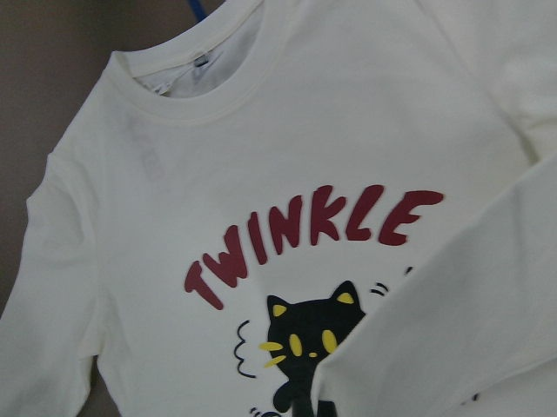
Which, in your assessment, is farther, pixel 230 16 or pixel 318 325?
pixel 230 16

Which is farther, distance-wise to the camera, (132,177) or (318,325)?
(132,177)

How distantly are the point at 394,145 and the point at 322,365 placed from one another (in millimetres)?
184

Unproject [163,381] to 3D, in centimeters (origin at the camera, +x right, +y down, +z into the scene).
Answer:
(-10.8, 16.3, 37.4)

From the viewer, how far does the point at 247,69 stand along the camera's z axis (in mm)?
340

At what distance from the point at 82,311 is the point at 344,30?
36.4 cm

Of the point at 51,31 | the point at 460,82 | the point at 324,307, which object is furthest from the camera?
the point at 51,31

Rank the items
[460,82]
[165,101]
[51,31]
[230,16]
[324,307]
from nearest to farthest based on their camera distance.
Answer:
[460,82] → [324,307] → [230,16] → [165,101] → [51,31]

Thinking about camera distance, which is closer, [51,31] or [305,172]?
[305,172]

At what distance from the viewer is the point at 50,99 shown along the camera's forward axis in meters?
0.443

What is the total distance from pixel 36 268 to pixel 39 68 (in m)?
0.223

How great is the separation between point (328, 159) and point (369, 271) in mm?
94

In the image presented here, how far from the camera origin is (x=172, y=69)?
37.3cm

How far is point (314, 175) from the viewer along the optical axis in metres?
0.328

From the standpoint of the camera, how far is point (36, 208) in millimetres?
435

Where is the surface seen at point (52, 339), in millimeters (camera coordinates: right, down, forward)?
(-237, 138, 420)

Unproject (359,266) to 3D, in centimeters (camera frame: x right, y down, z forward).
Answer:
(6.2, 4.6, 31.3)

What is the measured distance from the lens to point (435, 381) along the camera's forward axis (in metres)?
0.207

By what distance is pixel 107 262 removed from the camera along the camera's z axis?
399 millimetres

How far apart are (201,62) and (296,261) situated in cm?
19.6

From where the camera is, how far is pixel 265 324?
0.338 meters

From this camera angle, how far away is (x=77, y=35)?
1.408ft

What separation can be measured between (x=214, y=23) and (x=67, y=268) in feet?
0.939
